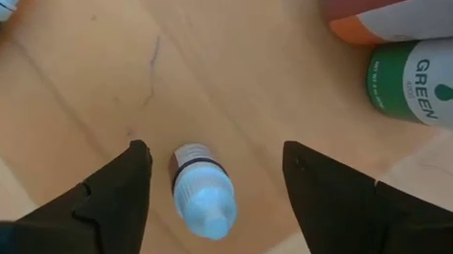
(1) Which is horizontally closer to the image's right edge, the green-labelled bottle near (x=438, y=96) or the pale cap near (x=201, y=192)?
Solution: The green-labelled bottle.
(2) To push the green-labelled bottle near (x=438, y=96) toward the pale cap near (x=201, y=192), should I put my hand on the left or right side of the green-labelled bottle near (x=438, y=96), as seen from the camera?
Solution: Right.
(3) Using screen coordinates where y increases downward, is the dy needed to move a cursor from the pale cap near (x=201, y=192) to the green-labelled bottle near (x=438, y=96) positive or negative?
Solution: Negative.
